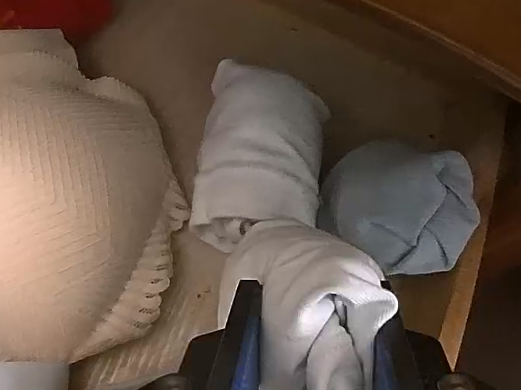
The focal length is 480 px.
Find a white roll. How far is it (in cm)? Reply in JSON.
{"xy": [259, 150], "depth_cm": 21.2}
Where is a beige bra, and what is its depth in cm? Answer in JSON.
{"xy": [36, 220], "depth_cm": 15.9}
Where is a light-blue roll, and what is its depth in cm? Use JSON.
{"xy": [400, 209], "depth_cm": 18.2}
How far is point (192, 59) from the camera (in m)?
0.272
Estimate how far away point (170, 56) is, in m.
0.269
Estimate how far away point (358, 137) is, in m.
0.277
